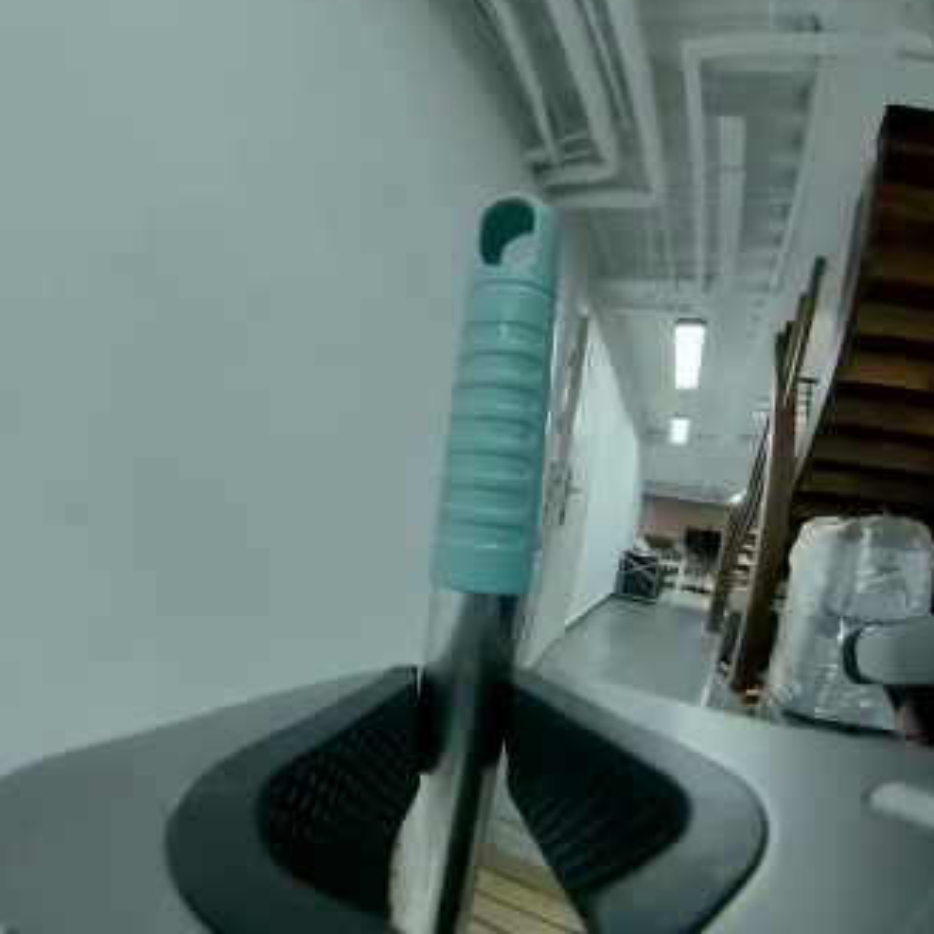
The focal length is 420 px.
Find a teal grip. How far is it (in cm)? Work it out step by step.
Location: (486, 532)
Edge pixels: (454, 389), (545, 400)
Size in pixels = √((545 - 454)² + (400 - 389)²) = 92 px
Real size ≈ 2.1 cm
Distance from the camera = focal length × real size / size in pixels = 420 × 2.1 / 92 = 9.6 cm
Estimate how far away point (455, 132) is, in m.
1.04
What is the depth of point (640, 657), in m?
2.58
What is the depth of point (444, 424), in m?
1.20
